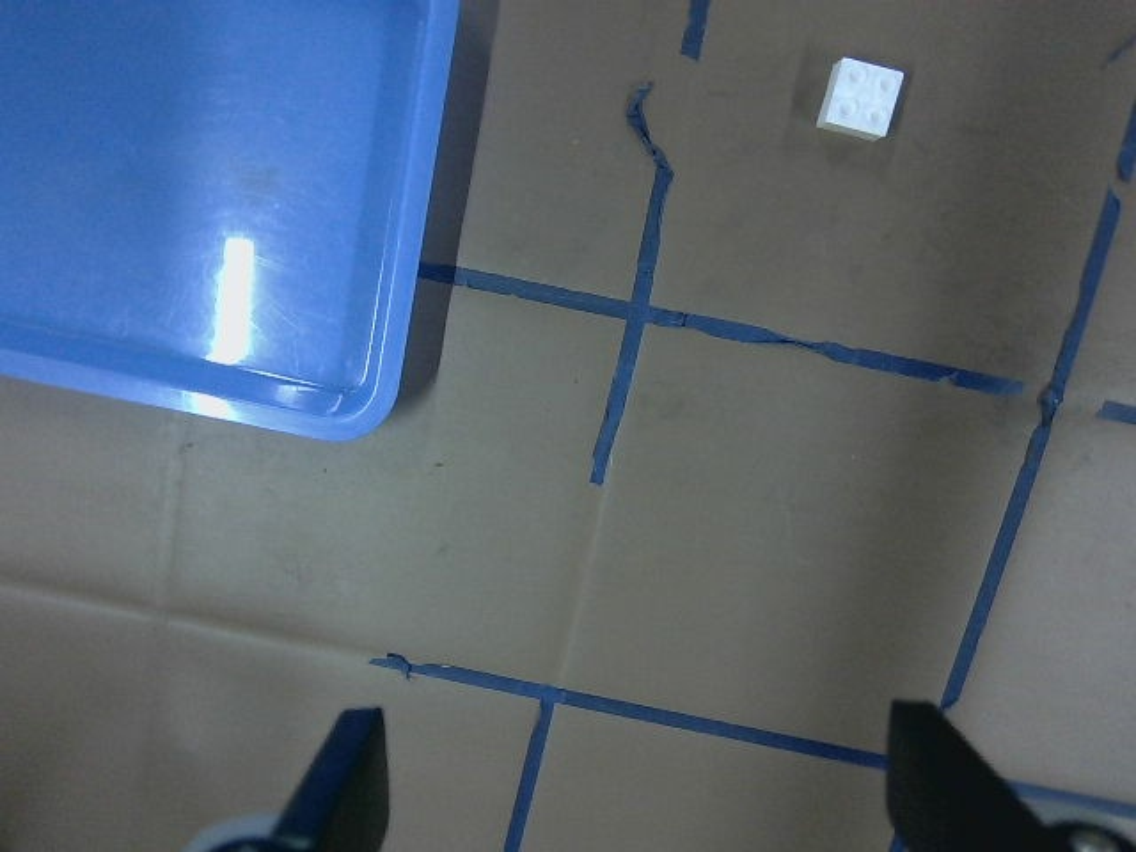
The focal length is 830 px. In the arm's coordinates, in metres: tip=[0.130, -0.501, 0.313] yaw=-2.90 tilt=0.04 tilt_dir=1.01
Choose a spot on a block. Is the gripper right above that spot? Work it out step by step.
Block: at (861, 96)
Going straight down, the gripper lands at: (611, 448)
Offset right in the image ≈ 0.128 m
Offset up in the image ≈ 0.182 m
Image right, in the arm's axes = (cos(yaw), sin(yaw)) = (cos(-2.90), sin(-2.90)) = (-0.971, -0.239)
Image up, in the arm's axes = (-sin(yaw), cos(yaw)) = (0.239, -0.971)
Move = offset right × image right + offset up × image up = 0.128 × (-0.971, -0.239) + 0.182 × (0.239, -0.971) = (-0.081, -0.207) m
Target = tip + move = (0.130, -0.501) + (-0.081, -0.207) = (0.049, -0.708) m
Length of the move = √((-0.081)² + (-0.207)²) = 0.222 m
Lined up (within 0.02 m)? 0.222 ≥ 0.02, so no
